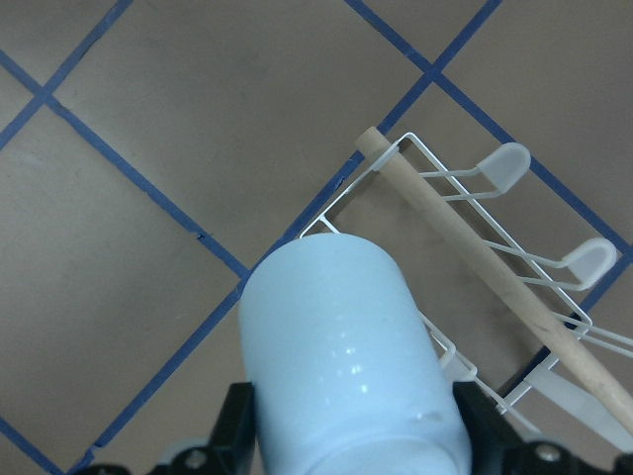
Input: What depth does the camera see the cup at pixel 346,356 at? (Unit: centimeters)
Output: 14.2 centimeters.
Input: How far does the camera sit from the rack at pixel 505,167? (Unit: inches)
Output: 9.6 inches.
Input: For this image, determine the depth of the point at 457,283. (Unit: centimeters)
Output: 39.9 centimeters.
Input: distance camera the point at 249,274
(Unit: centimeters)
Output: 39.8 centimeters.
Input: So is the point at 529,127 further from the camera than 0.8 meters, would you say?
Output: No.
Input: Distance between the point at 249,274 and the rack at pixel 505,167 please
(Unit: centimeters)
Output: 23.2 centimeters.
